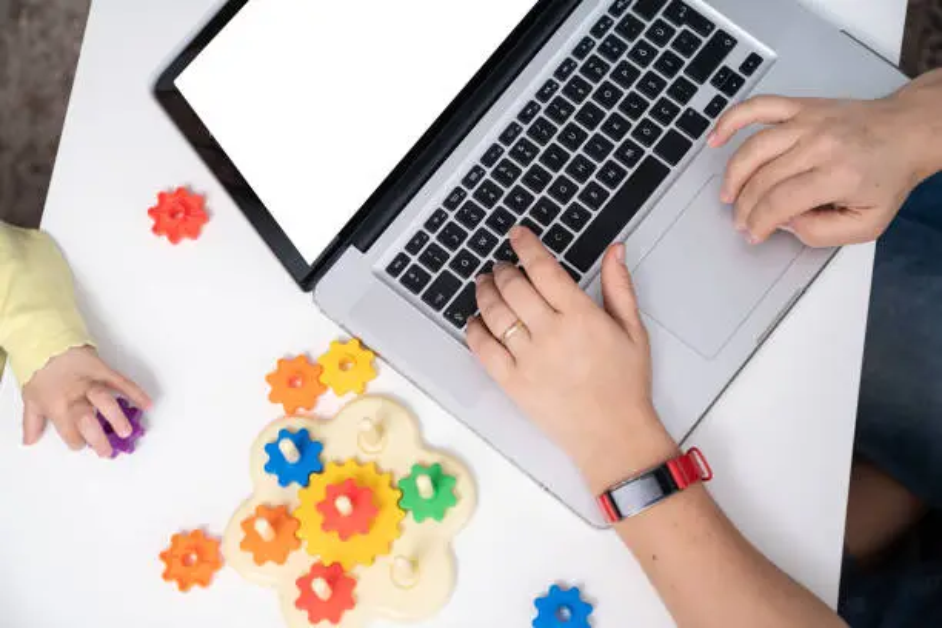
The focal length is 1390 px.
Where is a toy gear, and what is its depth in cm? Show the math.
Pixel: (364, 541)
Opposite edges: (308, 550), (391, 482)
Size in pixels = √((391 - 308)² + (550 - 482)²) = 107 px
True size ≈ 7.4 cm
Depth = focal length × true size / size in pixels = 1390 × 7.4 / 107 = 96.1 cm
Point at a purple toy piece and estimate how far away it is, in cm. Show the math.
Pixel: (134, 430)
Opposite edges: (116, 456), (128, 402)
Size in pixels = √((128 - 116)² + (456 - 402)²) = 55 px
True size ≈ 4.0 cm
Depth = focal length × true size / size in pixels = 1390 × 4.0 / 55 = 101.1 cm
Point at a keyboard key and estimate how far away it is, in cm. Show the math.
Pixel: (616, 214)
Opposite edges: (573, 265), (661, 163)
Size in pixels = √((661 - 573)² + (265 - 163)²) = 135 px
True size ≈ 9.5 cm
Depth = focal length × true size / size in pixels = 1390 × 9.5 / 135 = 97.8 cm
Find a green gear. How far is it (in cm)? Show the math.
Pixel: (434, 501)
Opposite edges: (400, 507), (454, 479)
Size in pixels = √((454 - 400)² + (507 - 479)²) = 61 px
True size ≈ 4.2 cm
Depth = focal length × true size / size in pixels = 1390 × 4.2 / 61 = 95.7 cm
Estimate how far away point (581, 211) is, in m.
0.98
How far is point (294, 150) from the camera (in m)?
0.99
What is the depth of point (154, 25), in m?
1.08
